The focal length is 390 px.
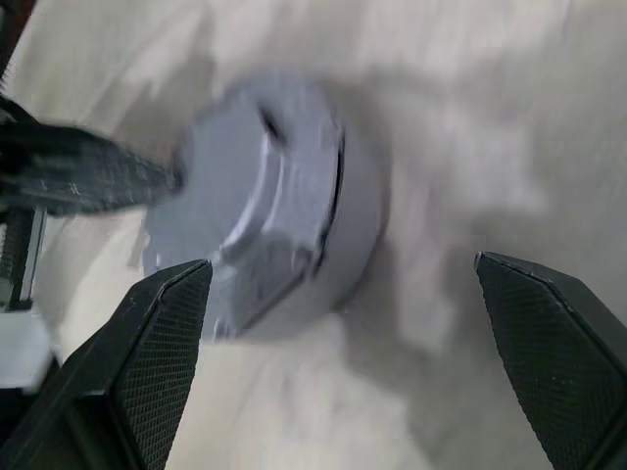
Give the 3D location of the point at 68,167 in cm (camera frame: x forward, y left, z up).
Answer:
(13.5, 8.4, 2.4)

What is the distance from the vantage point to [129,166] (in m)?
0.133

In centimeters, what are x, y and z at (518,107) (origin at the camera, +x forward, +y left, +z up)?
(11.6, -6.4, 3.9)

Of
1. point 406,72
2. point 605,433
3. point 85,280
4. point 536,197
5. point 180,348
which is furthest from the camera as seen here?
point 85,280

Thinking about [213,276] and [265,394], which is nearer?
[213,276]

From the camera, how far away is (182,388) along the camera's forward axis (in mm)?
81

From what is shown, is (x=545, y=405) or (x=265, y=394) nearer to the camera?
(x=545, y=405)

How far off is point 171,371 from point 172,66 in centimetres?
24.8

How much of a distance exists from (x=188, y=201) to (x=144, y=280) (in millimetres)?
46

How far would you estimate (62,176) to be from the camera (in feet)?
0.444

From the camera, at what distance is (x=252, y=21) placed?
21.7cm

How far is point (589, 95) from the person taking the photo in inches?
4.15

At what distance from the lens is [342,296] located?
0.129m

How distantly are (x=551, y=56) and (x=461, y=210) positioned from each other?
5.2 centimetres

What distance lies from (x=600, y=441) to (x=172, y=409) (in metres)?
0.074

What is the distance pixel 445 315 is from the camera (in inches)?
4.52

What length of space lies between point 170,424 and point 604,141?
4.91 inches

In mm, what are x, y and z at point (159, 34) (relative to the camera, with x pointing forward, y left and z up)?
(290, 112, 152)

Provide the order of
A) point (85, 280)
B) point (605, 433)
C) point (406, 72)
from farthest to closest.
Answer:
1. point (85, 280)
2. point (406, 72)
3. point (605, 433)

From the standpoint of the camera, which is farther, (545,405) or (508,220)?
(508,220)

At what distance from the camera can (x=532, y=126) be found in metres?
0.112

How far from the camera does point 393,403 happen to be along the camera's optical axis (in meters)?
0.118

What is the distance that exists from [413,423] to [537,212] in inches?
2.76
